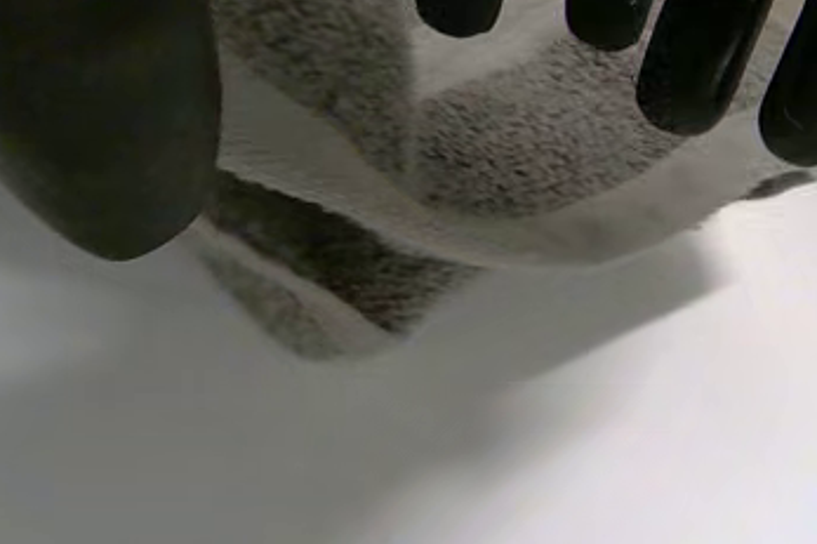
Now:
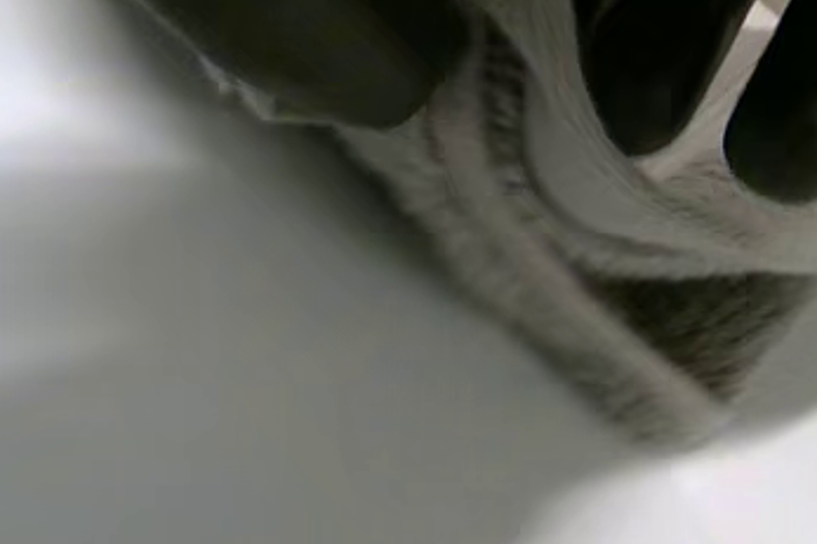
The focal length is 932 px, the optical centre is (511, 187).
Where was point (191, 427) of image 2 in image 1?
out of view
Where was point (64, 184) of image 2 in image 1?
out of view
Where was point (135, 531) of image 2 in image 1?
out of view
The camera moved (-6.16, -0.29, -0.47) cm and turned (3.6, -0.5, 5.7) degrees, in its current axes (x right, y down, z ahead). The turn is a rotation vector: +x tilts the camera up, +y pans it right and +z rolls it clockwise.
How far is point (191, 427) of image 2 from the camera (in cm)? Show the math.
In image 1: out of view, so can't triangulate
Depth ≈ 12.2 cm
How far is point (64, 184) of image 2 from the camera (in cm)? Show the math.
In image 1: out of view, so can't triangulate
Depth ≈ 13.9 cm
